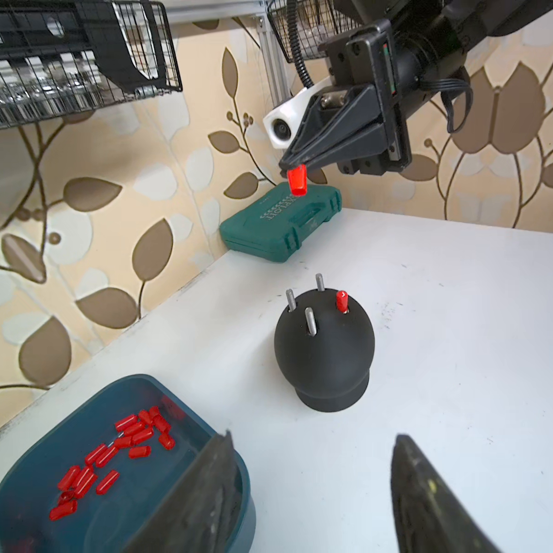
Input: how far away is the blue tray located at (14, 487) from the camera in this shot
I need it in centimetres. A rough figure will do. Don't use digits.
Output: Thirty centimetres
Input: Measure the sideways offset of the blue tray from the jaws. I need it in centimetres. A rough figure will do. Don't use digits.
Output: Twenty-nine centimetres to the left
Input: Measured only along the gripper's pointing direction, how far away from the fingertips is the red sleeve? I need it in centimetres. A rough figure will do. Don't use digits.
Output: Twenty-one centimetres
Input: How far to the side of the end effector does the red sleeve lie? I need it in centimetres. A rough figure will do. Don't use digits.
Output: Three centimetres to the right
